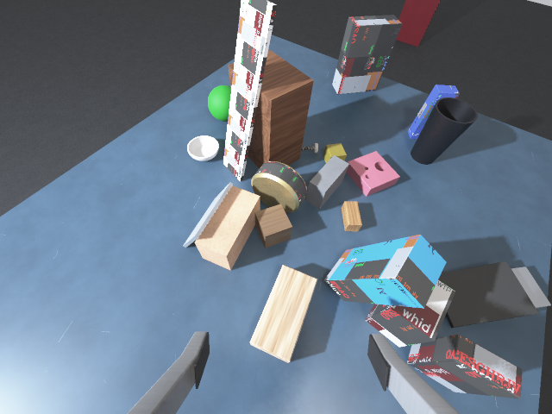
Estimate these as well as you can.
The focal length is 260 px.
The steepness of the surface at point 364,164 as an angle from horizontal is 2 deg.
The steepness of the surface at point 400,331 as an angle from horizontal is 90 deg.
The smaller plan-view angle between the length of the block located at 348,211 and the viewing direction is 4 deg.
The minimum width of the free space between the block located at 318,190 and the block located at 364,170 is 2 cm.
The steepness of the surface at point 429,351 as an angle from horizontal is 90 deg.
